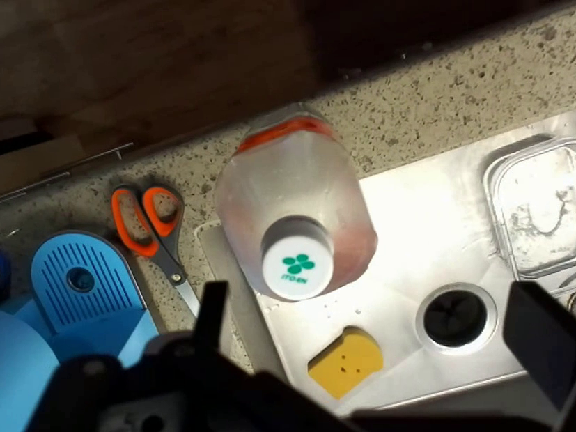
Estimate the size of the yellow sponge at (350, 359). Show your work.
Actual size ≈ 10.3 cm
Endpoints: (322, 386), (373, 339)
Size in pixels = √((373 - 322)² + (386 - 339)²) = 69 px
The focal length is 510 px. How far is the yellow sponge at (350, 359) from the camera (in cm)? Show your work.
Distance = focal length × actual size / size in pixels = 510 × 10.3 / 69 = 76.1 cm
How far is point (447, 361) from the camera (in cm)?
74.0
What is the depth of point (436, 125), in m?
0.482
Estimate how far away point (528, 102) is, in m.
0.474
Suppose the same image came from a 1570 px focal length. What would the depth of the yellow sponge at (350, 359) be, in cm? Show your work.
Distance = focal length × actual size / size in pixels = 1570 × 10.3 / 69 = 234.4 cm
